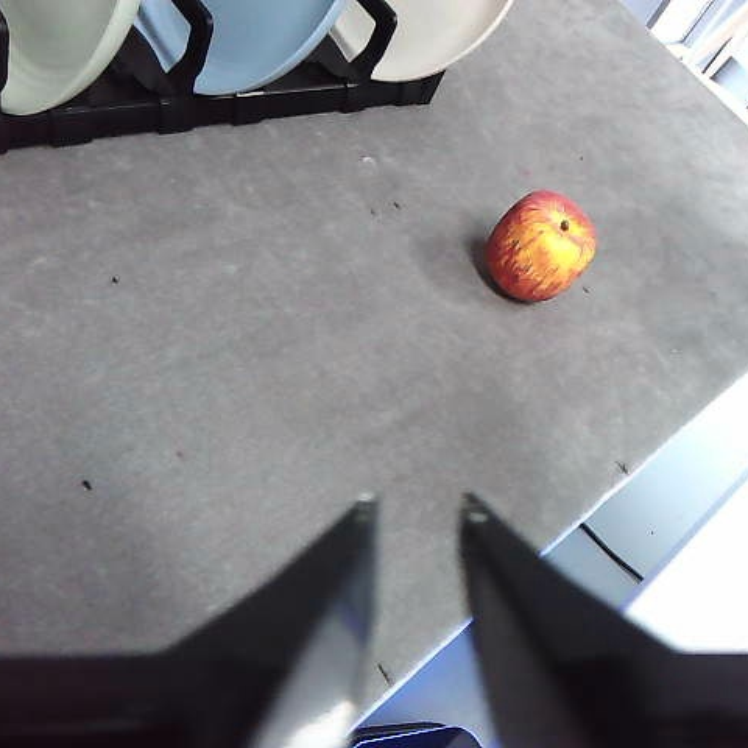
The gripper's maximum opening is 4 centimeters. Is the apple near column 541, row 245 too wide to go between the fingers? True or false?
True
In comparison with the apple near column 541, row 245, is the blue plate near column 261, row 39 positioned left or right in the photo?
left
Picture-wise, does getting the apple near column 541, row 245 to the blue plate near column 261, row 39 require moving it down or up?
up
